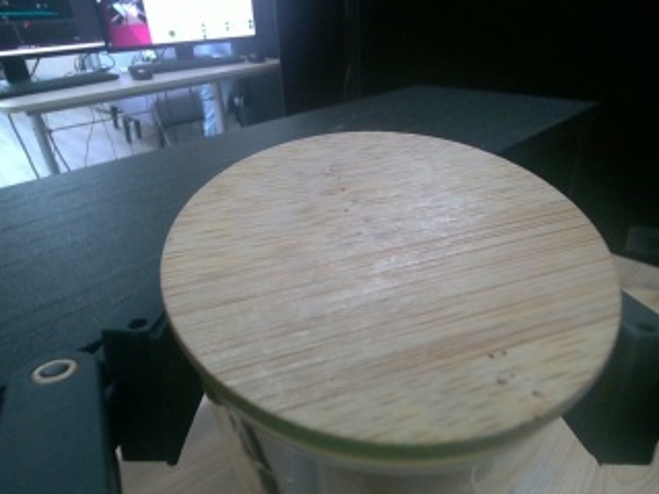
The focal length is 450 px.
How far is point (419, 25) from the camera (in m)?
1.391
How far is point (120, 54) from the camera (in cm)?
180.5
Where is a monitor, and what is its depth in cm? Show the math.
Location: (149, 25)
Edges: (106, 25), (254, 25)
Apparent span = 254 − 106 = 148 px
Real span ≈ 58.6 cm
Depth = focal length × real span ÷ apparent span = 450 × 58.6 ÷ 148 = 178.2 cm
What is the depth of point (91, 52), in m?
1.680
